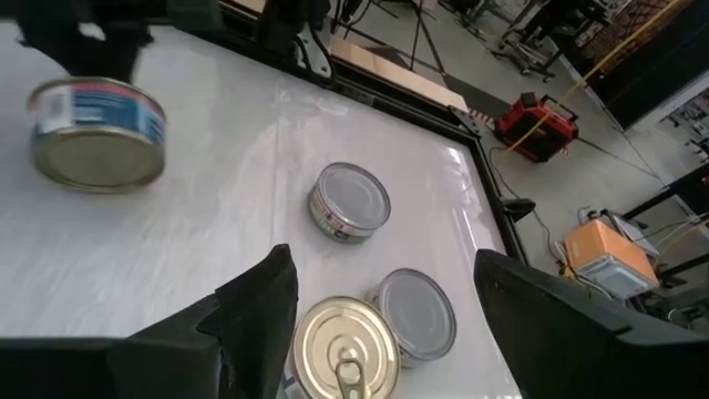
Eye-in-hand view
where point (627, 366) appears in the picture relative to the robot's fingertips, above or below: Below.
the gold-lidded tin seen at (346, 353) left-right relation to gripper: Left.
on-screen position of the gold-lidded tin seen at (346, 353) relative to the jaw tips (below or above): Below.
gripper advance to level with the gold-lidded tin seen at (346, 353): 4.2 in.
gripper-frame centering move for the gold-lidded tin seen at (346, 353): Left 0.8 in, then down 5.4 in.
